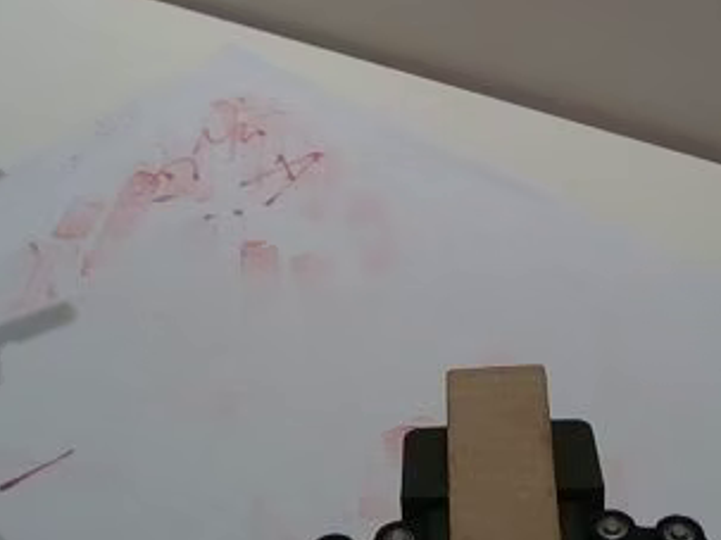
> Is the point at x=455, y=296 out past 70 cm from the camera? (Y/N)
N
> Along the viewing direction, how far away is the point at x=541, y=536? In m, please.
0.143 m
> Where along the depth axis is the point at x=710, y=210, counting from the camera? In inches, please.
13.2 in
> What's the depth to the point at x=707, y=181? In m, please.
0.346 m
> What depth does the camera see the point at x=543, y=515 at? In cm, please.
14.4 cm
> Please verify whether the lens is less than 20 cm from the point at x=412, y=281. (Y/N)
N
